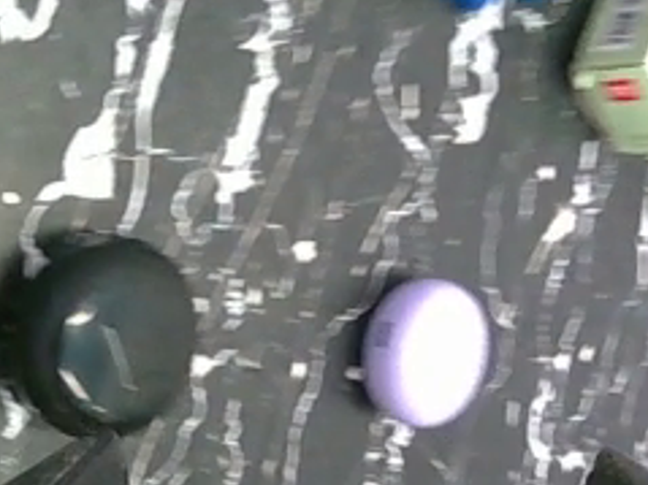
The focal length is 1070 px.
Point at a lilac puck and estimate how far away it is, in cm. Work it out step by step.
Pixel: (424, 350)
Endpoints: (427, 280), (427, 426)
Size in pixels = 426 − 280 = 146 px
Actual size ≈ 4.8 cm
Depth = focal length × actual size ÷ size in pixels = 1070 × 4.8 ÷ 146 = 35.2 cm
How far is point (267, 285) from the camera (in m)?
0.309
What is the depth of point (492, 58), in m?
0.376
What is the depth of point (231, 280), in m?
0.298
